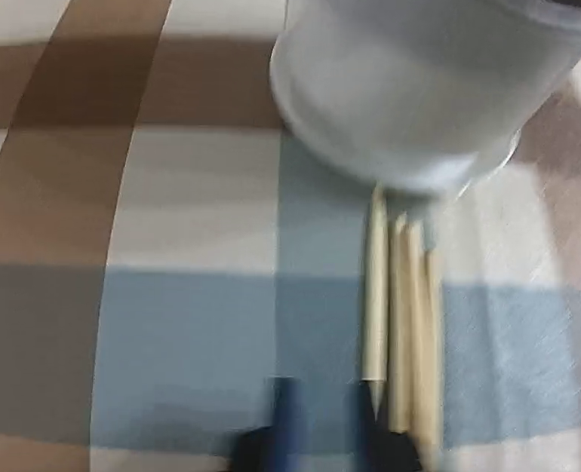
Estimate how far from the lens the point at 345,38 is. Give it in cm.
That's 15.4cm.
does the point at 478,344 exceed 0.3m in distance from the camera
Nope.
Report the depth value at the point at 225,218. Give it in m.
The depth is 0.178m.
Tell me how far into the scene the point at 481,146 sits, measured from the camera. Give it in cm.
Maybe 17.6cm.
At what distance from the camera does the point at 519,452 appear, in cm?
15.1cm or so.
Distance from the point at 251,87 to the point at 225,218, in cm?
Close to 7.1cm.
